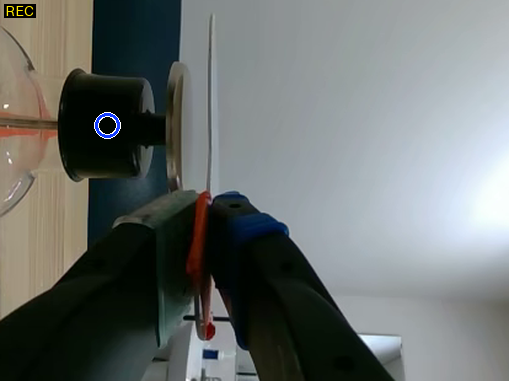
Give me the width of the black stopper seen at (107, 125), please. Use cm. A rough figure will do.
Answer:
around 3 cm
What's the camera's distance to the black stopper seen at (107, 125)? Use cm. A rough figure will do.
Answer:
around 16 cm
